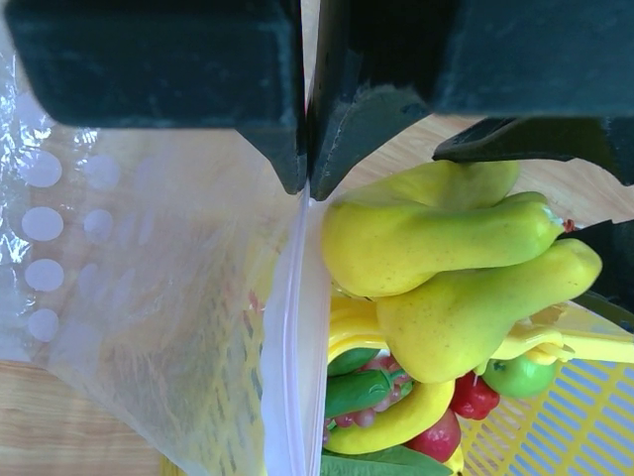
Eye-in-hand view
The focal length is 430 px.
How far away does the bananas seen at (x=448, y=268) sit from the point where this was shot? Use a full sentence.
Looking through the camera, the bananas seen at (x=448, y=268) is about 144 mm away.

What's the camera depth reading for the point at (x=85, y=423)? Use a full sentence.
From where the picture was taken, the point at (x=85, y=423) is about 391 mm away.

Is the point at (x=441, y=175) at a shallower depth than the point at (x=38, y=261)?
yes

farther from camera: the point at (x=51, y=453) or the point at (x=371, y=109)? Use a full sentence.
Of the point at (x=51, y=453) and the point at (x=371, y=109), the one sitting further away is the point at (x=51, y=453).

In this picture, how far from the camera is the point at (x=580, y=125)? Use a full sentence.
The estimated depth of the point at (x=580, y=125) from the camera is 119 mm.

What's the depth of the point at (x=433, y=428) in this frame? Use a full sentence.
The camera sees the point at (x=433, y=428) at a depth of 471 mm.

